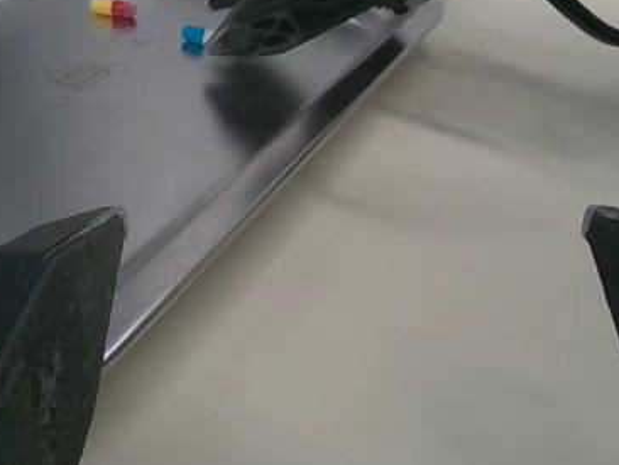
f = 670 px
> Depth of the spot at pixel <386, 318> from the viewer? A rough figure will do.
About 0.18 m.
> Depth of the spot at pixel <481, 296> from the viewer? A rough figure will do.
About 0.19 m.
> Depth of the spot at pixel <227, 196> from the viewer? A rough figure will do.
About 0.18 m.
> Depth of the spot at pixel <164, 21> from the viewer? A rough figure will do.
About 0.30 m.
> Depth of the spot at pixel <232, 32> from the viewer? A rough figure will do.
About 0.26 m.
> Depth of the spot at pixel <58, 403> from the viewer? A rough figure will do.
About 0.08 m.
